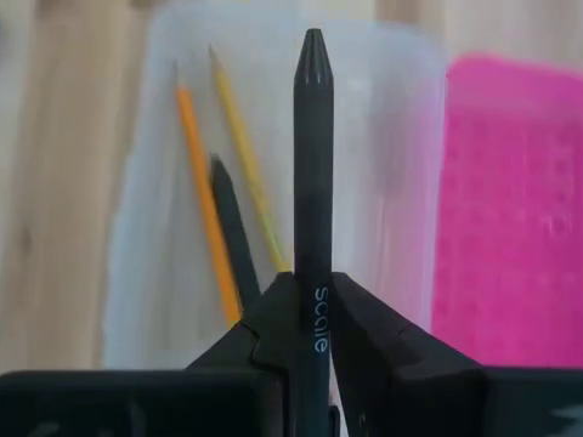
Q: how far are the fingertips from the black pen located at x=313, y=83? Roughly is fine. -> Around 54 millimeters.
is the orange pencil on the gripper's right side -> No.
How far ahead of your fingertips is the orange pencil, counting only the way the gripper faces? Roughly is fine. -> Around 74 millimeters.
